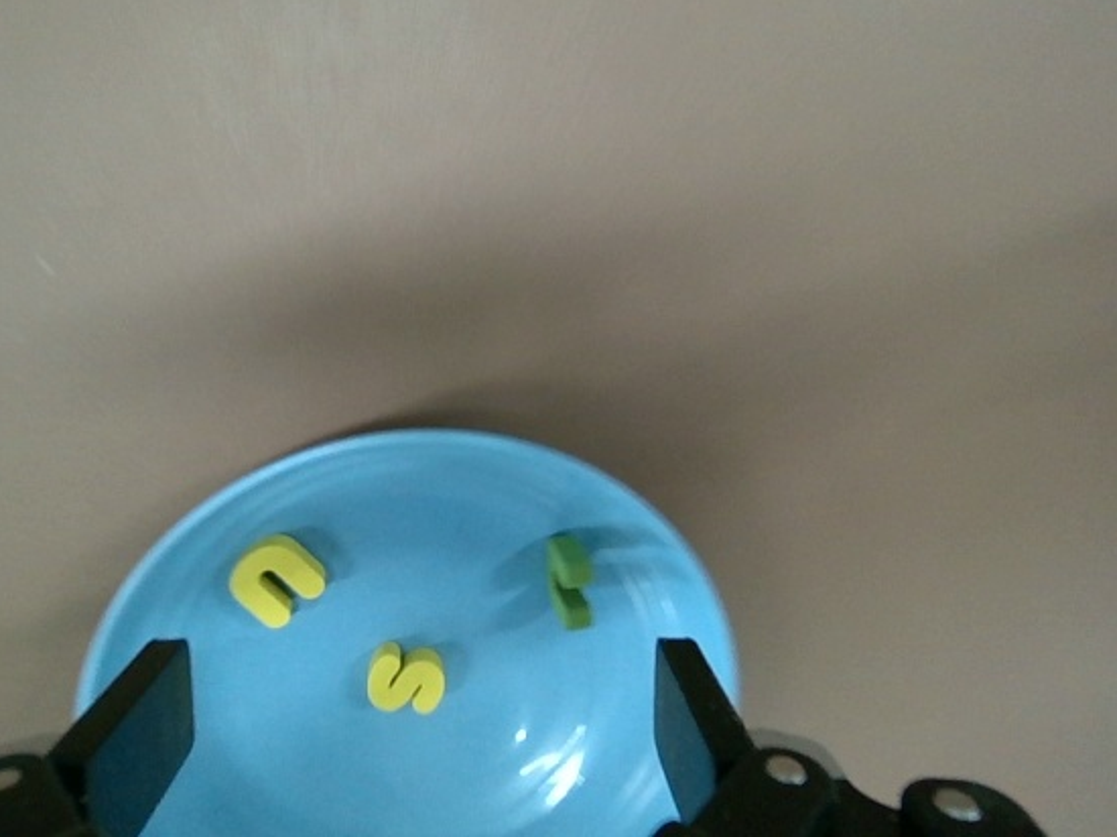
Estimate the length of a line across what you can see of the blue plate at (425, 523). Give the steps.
Actual span ≈ 18.3 cm
Edge pixels: (98, 633), (728, 633)
Apparent span = 728 − 98 = 630 px
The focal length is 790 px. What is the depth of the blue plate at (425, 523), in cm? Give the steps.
Depth = focal length × actual span ÷ apparent span = 790 × 18.3 ÷ 630 = 22.9 cm
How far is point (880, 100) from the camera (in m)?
0.237
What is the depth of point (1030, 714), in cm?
29.3
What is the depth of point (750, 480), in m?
0.259
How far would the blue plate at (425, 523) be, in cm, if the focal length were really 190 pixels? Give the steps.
Depth = focal length × actual span ÷ apparent span = 190 × 18.3 ÷ 630 = 5.5 cm
